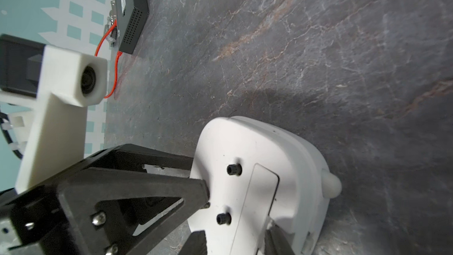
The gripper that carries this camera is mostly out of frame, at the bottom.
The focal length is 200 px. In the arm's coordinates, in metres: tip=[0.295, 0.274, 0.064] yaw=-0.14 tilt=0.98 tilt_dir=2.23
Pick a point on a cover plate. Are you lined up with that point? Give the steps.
Cover plate: pixel (254, 216)
Where the gripper would land if lowered straight down: (257, 238)
Error right in the image ≈ -0.001 m
Error up in the image ≈ 0.010 m
Image right, in the arm's axes = (cos(yaw), sin(yaw)) = (cos(-0.14), sin(-0.14)) = (0.990, -0.140)
Image up, in the arm's axes = (-sin(yaw), cos(yaw)) = (0.140, 0.990)
Move = error right × image right + error up × image up = -0.001 × (0.990, -0.140) + 0.010 × (0.140, 0.990) = (0.000, 0.010) m
Goal = tip + move = (0.295, 0.274) + (0.000, 0.010) = (0.295, 0.284) m
Length of the move = √(0.000² + 0.010²) = 0.010 m
Lined up (within 0.02 m)? 0.010 < 0.02, so yes
